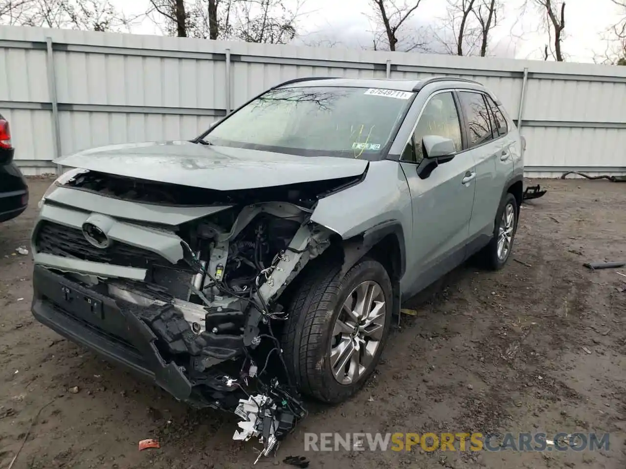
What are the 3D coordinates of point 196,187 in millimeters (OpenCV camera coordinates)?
(-583, -234, 2482)

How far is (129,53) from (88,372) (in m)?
7.35

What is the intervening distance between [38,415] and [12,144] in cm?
770

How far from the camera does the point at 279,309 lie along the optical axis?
8.60 feet

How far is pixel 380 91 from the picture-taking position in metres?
3.73

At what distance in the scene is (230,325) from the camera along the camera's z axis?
2.34 meters

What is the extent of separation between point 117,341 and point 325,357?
1074 millimetres

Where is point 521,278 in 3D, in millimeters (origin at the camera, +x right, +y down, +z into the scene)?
(2158, 458, 5137)

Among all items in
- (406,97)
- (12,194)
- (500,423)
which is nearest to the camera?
(500,423)

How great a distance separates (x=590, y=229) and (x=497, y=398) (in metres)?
5.12

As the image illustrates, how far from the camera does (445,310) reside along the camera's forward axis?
4.33 meters

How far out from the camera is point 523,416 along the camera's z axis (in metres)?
2.90

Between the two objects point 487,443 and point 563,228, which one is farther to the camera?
point 563,228

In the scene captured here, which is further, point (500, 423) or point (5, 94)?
point (5, 94)

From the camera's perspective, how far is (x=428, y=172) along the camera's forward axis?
3.31 m

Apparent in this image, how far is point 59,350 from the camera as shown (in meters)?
3.40

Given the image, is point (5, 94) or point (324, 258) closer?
point (324, 258)

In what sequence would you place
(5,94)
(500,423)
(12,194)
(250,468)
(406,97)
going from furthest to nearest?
(5,94), (12,194), (406,97), (500,423), (250,468)

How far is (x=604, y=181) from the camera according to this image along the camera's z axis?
38.4ft

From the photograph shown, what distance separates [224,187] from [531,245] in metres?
5.09

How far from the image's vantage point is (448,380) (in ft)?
10.7

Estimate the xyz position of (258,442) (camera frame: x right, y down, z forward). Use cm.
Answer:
(-28, 108, 258)

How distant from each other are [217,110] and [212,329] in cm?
783
